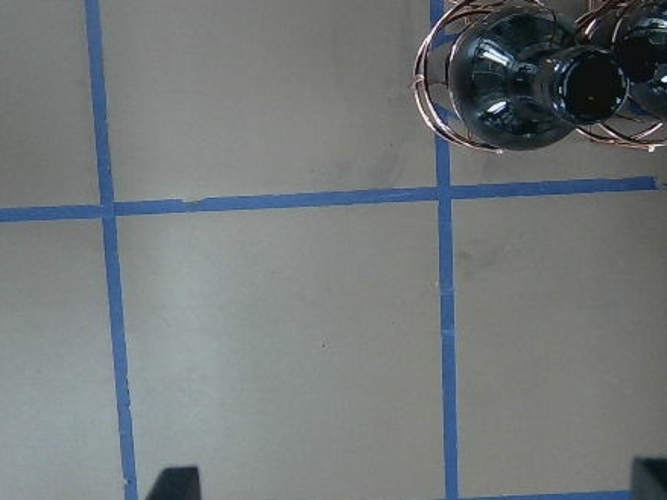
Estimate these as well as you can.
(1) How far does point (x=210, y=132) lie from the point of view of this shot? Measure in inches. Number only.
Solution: 20.0
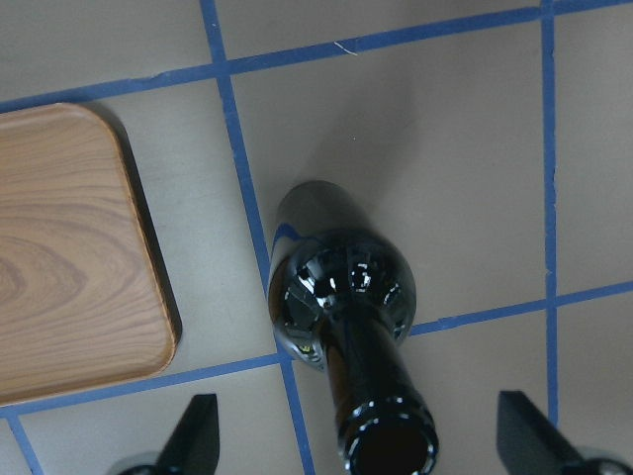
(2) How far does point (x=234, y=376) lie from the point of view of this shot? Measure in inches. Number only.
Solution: 16.0
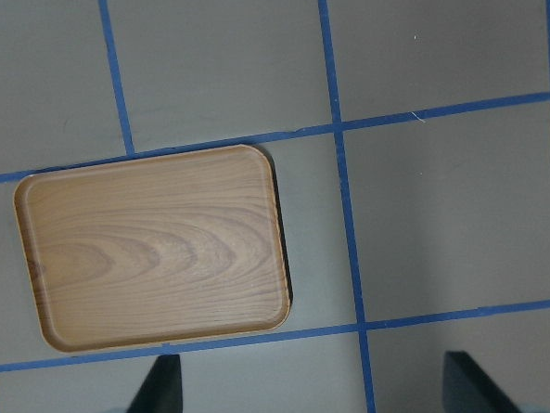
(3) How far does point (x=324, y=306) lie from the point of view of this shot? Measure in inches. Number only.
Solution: 20.5
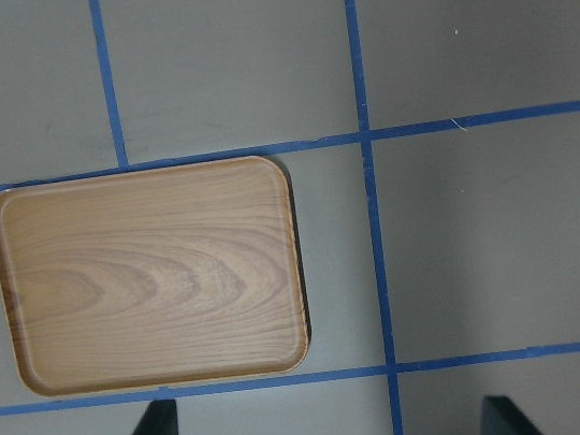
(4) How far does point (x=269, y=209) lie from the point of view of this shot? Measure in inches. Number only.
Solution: 19.7
